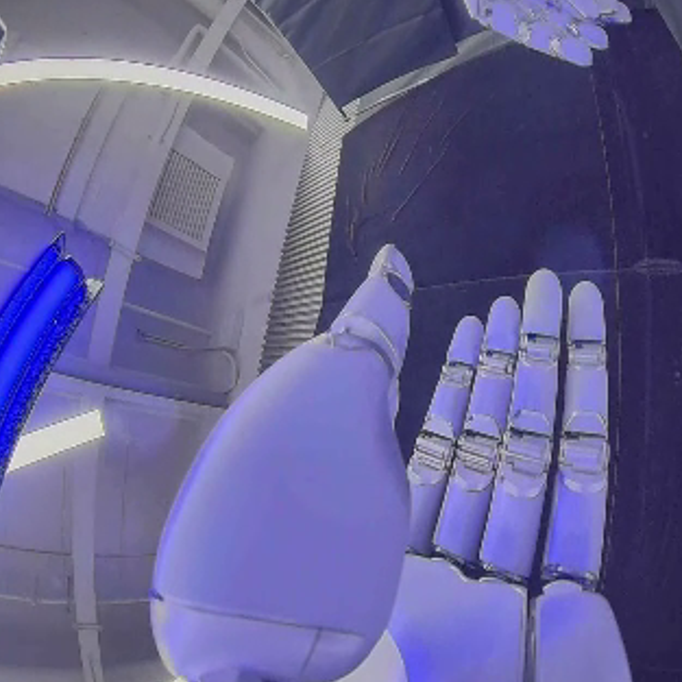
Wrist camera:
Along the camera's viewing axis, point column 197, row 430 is 1.87 m out.
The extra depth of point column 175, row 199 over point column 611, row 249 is 1.40 m.
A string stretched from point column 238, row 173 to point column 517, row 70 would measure 2.07 m.
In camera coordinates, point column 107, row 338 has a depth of 1.50 m.
